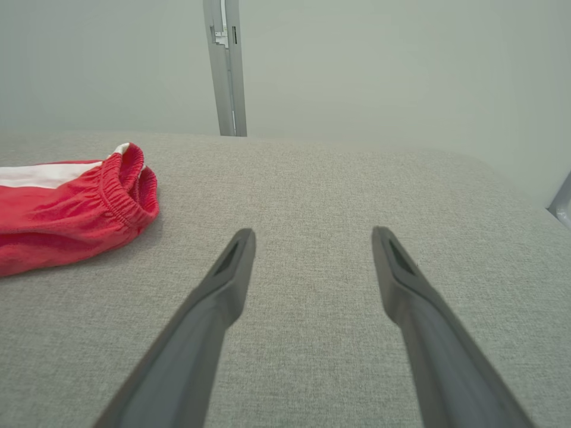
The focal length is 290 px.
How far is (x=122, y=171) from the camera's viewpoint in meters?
0.261

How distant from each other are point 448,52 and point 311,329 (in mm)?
714

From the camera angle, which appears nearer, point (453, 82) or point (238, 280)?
point (238, 280)

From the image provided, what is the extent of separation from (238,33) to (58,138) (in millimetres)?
411

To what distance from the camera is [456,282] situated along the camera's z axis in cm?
23.6

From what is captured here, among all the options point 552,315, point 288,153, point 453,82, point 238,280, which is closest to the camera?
point 238,280

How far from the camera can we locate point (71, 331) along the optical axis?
199 mm

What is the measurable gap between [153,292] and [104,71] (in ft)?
2.254

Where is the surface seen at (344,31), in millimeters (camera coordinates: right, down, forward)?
(127, -397, 620)

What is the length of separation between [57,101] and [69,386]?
798mm

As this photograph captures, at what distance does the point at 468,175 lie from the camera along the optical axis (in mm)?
392

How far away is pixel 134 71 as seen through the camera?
2.251 feet

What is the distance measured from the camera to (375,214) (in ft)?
0.994

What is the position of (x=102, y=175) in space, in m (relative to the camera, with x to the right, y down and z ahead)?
(-0.151, -0.032, 0.246)

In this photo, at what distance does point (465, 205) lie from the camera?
0.329 m

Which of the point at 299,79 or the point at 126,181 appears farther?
the point at 299,79

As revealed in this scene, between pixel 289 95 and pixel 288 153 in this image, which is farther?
pixel 289 95

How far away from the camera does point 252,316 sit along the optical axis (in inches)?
8.22

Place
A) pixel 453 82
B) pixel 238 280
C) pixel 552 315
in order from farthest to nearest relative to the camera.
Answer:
pixel 453 82 > pixel 552 315 > pixel 238 280

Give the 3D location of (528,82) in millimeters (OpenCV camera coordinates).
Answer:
(593, -321, 662)

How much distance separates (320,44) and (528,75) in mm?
509

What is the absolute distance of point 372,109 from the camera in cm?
71.1

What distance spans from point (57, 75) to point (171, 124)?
0.272 metres
